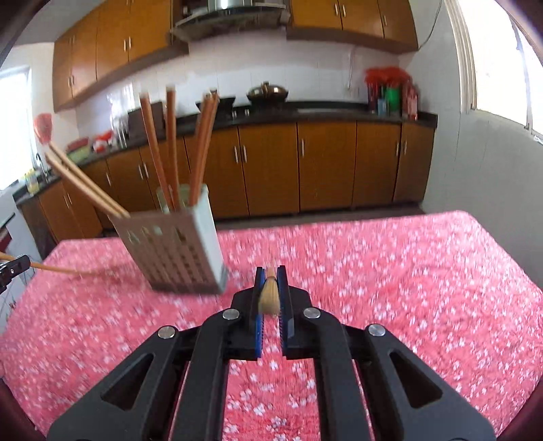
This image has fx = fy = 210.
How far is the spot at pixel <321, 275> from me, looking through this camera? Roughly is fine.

about 289 millimeters

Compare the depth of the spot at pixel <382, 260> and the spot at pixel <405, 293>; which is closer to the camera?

the spot at pixel <405, 293>

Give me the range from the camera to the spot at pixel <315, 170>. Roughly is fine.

about 1360 millimeters

